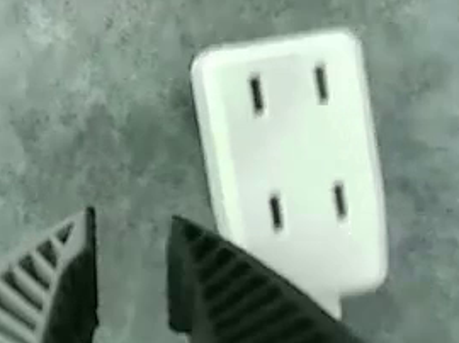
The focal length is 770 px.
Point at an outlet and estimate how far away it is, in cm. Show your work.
Position in the image: (284, 121)
Endpoints: (209, 189), (377, 164)
Size in pixels = sqrt((377 - 209)^2 + (189 - 164)^2) = 170 px
Real size ≈ 3.1 cm
Depth = focal length * real size / size in pixels = 770 * 3.1 / 170 = 14.0 cm
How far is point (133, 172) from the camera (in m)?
0.157
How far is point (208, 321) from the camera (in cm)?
10.1
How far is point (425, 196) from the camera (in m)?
0.162
